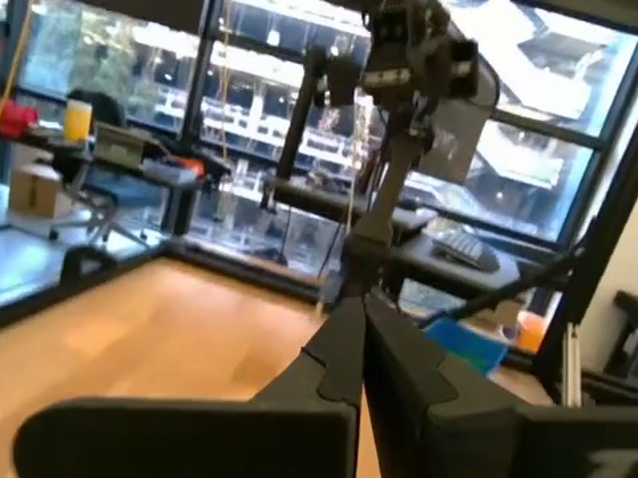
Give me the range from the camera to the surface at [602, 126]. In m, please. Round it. I'd say 3.25 meters.
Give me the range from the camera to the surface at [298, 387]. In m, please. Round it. I'd say 0.06 meters.
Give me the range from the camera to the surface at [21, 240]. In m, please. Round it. I'd say 2.83 meters.
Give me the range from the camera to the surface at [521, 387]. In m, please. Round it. I'd say 0.70 meters.
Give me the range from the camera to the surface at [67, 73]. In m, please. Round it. I'd say 3.64 meters.
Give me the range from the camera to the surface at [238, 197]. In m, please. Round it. I'd say 3.53 meters.
